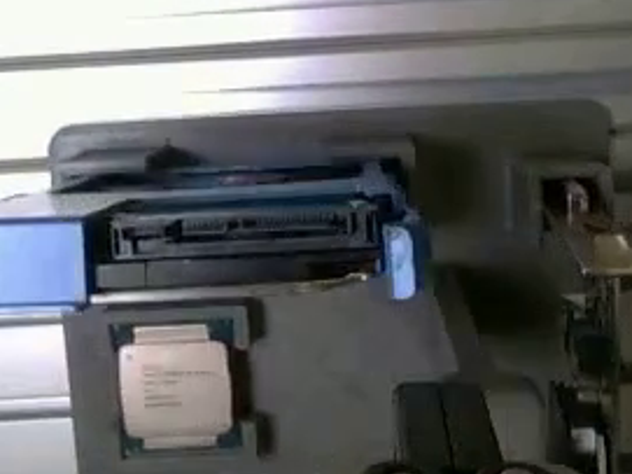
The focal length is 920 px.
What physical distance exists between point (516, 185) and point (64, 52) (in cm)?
18.1

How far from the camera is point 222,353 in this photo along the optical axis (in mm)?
356

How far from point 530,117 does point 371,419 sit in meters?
0.134

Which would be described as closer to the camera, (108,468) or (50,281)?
(50,281)

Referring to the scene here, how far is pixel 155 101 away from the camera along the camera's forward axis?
1.172 feet

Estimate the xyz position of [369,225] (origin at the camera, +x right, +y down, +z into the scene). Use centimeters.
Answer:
(1.2, -0.3, 21.0)

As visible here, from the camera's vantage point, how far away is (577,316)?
0.316m

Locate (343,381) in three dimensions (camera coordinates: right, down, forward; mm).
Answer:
(11, 56, 368)

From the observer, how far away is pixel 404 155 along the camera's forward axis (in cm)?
31.5

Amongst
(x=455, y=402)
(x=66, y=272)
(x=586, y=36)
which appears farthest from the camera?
(x=586, y=36)

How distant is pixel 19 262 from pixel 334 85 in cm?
17.6

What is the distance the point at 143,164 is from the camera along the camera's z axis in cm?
32.2

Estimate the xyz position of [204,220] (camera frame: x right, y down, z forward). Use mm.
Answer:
(-25, -4, 212)

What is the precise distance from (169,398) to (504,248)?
141 mm

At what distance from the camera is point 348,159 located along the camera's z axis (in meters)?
0.326

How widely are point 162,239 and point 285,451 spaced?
0.187 m

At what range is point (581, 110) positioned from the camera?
34.8 centimetres

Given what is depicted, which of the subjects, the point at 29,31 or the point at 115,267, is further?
the point at 29,31

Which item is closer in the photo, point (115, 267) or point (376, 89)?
point (115, 267)

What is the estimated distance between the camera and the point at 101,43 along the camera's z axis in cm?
35.4

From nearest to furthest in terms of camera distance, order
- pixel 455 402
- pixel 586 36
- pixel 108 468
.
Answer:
pixel 455 402 < pixel 586 36 < pixel 108 468

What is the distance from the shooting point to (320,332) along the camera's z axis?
0.364 metres

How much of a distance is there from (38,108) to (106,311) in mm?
83
